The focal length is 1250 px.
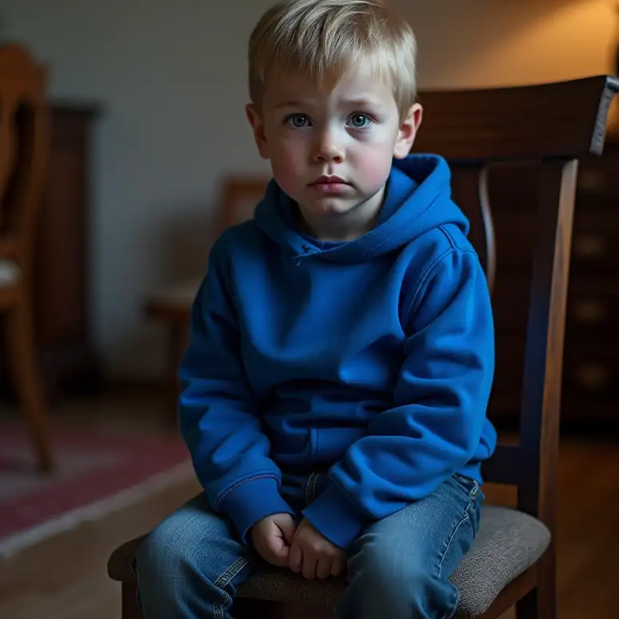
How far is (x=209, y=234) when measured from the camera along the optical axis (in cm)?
417

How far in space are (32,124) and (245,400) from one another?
1.86 meters

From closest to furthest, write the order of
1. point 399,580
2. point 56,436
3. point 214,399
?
point 399,580 → point 214,399 → point 56,436

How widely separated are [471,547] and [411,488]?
0.35 feet

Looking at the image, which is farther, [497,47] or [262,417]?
[497,47]

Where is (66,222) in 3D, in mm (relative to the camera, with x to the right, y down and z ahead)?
(-798, -285, 4096)

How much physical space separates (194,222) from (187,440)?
2.92 metres

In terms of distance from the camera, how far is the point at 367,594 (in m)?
1.09

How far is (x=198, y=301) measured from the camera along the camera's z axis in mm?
1356

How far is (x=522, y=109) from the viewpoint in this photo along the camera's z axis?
4.71ft

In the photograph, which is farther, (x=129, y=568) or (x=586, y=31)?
(x=586, y=31)

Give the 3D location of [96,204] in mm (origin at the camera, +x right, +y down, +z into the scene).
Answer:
(-733, -362, 4299)

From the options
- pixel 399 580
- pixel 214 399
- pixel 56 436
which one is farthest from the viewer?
pixel 56 436

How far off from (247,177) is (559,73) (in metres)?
1.04

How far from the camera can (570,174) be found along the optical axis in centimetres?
140

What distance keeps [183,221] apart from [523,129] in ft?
9.34

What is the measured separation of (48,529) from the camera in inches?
101

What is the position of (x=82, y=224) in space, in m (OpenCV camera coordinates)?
(-0.76, -0.29, 4.17)

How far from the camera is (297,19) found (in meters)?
1.25

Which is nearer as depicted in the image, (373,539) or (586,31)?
(373,539)

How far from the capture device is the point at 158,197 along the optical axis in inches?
166

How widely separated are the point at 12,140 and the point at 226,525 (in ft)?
6.05

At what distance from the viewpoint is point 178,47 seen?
414cm
